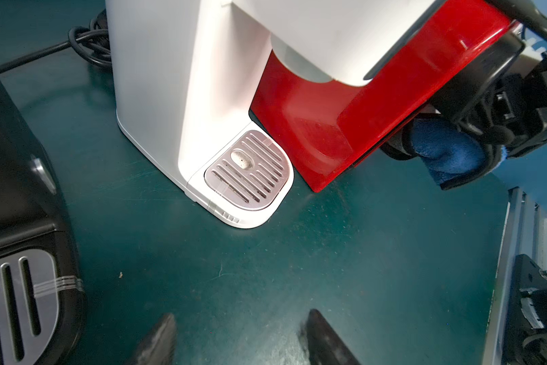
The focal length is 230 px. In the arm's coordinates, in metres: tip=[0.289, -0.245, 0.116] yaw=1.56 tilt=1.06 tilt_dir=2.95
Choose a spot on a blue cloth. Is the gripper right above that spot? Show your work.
Blue cloth: at (451, 153)
Going straight down, the gripper lands at: (200, 314)
Error right in the image ≈ 0.225 m
Error up in the image ≈ 0.129 m
Image right, in the arm's axes = (cos(yaw), sin(yaw)) = (cos(1.56), sin(1.56)) = (0.011, 1.000)
Image up, in the arm's axes = (-sin(yaw), cos(yaw)) = (-1.000, 0.011)
Move = error right × image right + error up × image up = 0.225 × (0.011, 1.000) + 0.129 × (-1.000, 0.011) = (-0.127, 0.226) m
Target = tip + move = (0.289, -0.245) + (-0.127, 0.226) = (0.162, -0.019) m
Distance to move = √((-0.127)² + 0.226²) = 0.259 m
Lined up (within 0.02 m)? 0.259 ≥ 0.02, so no
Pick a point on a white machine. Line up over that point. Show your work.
White machine: at (195, 19)
Going straight down, the gripper lands at: (200, 314)
Error right in the image ≈ -0.037 m
Error up in the image ≈ 0.122 m
Image right, in the arm's axes = (cos(yaw), sin(yaw)) = (cos(1.56), sin(1.56)) = (0.011, 1.000)
Image up, in the arm's axes = (-sin(yaw), cos(yaw)) = (-1.000, 0.011)
Move = error right × image right + error up × image up = -0.037 × (0.011, 1.000) + 0.122 × (-1.000, 0.011) = (-0.122, -0.036) m
Target = tip + move = (0.289, -0.245) + (-0.122, -0.036) = (0.167, -0.281) m
Distance to move = √((-0.122)² + (-0.036)²) = 0.127 m
Lined up before the move (within 0.02 m)? 0.127 ≥ 0.02, so no
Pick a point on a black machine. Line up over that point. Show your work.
Black machine: at (3, 304)
Going straight down, the gripper lands at: (200, 314)
Error right in the image ≈ -0.120 m
Error up in the image ≈ 0.003 m
Image right, in the arm's axes = (cos(yaw), sin(yaw)) = (cos(1.56), sin(1.56)) = (0.011, 1.000)
Image up, in the arm's axes = (-sin(yaw), cos(yaw)) = (-1.000, 0.011)
Move = error right × image right + error up × image up = -0.120 × (0.011, 1.000) + 0.003 × (-1.000, 0.011) = (-0.004, -0.120) m
Target = tip + move = (0.289, -0.245) + (-0.004, -0.120) = (0.285, -0.365) m
Distance to move = √((-0.004)² + (-0.120)²) = 0.120 m
Lined up before the move (within 0.02 m)? 0.120 ≥ 0.02, so no
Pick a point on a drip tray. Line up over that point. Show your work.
Drip tray: at (247, 175)
Going straight down, the gripper lands at: (200, 314)
Error right in the image ≈ 0.034 m
Error up in the image ≈ 0.111 m
Image right, in the arm's axes = (cos(yaw), sin(yaw)) = (cos(1.56), sin(1.56)) = (0.011, 1.000)
Image up, in the arm's axes = (-sin(yaw), cos(yaw)) = (-1.000, 0.011)
Move = error right × image right + error up × image up = 0.034 × (0.011, 1.000) + 0.111 × (-1.000, 0.011) = (-0.111, 0.035) m
Target = tip + move = (0.289, -0.245) + (-0.111, 0.035) = (0.178, -0.210) m
Distance to move = √((-0.111)² + 0.035²) = 0.116 m
Lined up before the move (within 0.02 m)? 0.116 ≥ 0.02, so no
